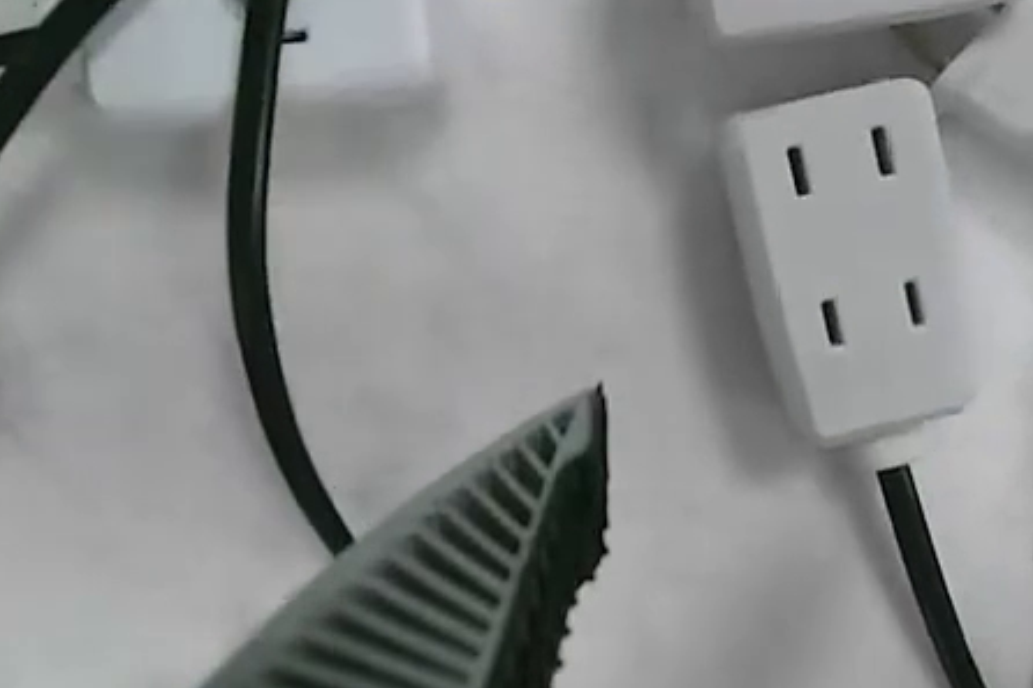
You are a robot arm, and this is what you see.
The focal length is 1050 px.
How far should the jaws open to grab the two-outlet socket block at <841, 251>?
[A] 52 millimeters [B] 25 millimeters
[B] 25 millimeters
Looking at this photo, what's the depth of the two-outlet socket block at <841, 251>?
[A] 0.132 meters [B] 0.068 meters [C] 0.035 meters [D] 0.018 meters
[A] 0.132 meters
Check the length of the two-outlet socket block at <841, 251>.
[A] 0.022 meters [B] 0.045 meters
[B] 0.045 meters
